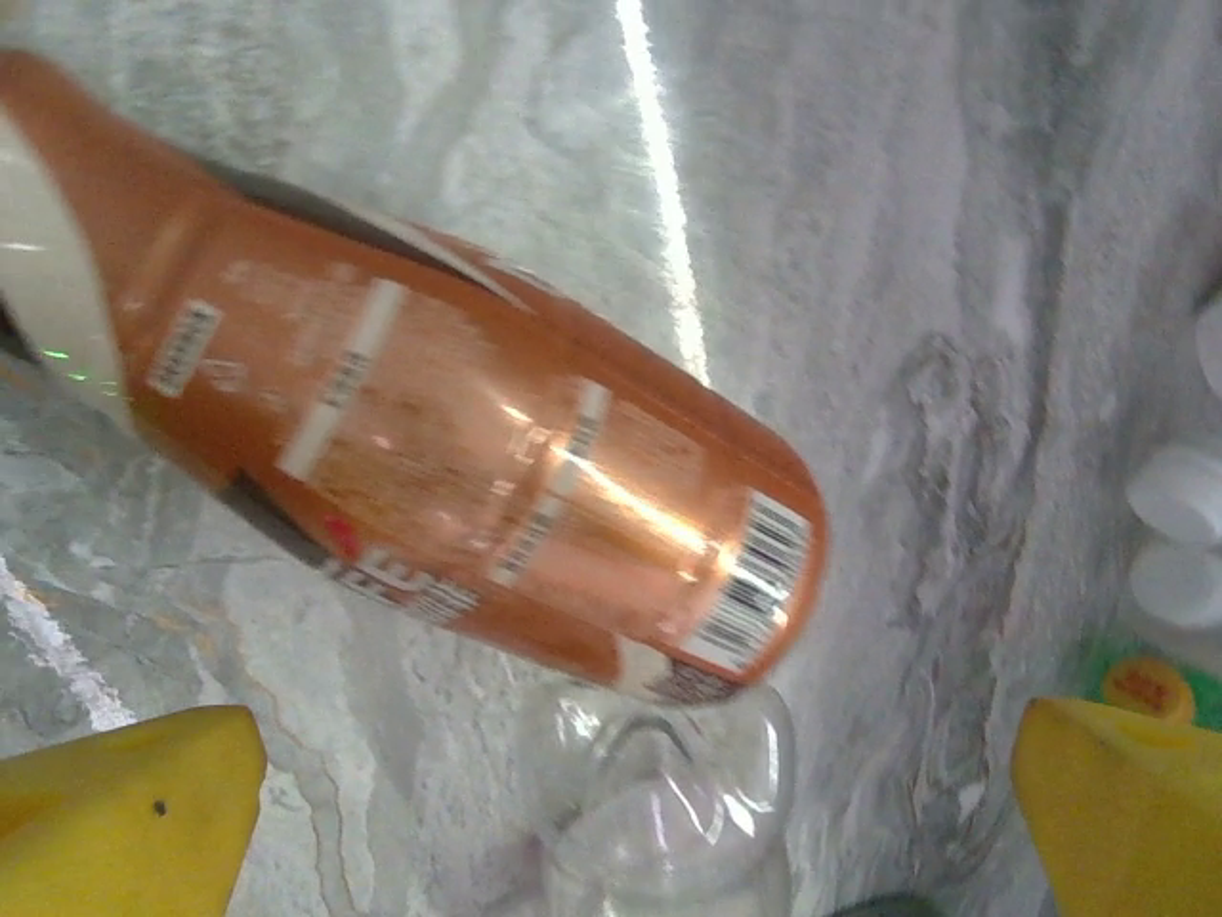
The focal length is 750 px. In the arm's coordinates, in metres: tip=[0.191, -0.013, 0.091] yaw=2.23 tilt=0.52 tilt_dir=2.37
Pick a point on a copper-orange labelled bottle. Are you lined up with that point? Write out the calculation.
Copper-orange labelled bottle: at (478, 440)
Where the gripper would land: (550, 641)
Offset right in the image: about -0.008 m
Offset up in the image: about 0.033 m
Image right, in the arm's axes = (cos(yaw), sin(yaw)) = (cos(2.23), sin(2.23)) = (-0.612, 0.790)
Image up, in the arm's axes = (-sin(yaw), cos(yaw)) = (-0.790, -0.612)
Move = offset right * image right + offset up * image up = -0.008 * (-0.612, 0.790) + 0.033 * (-0.790, -0.612) = (-0.021, -0.027) m
Goal = tip + move = (0.191, -0.013) + (-0.021, -0.027) = (0.170, -0.040) m
Distance to move = sqrt((-0.021)^2 + (-0.027)^2) = 0.034 m
Lined up (within 0.02 m)? 0.034 >= 0.02, so no
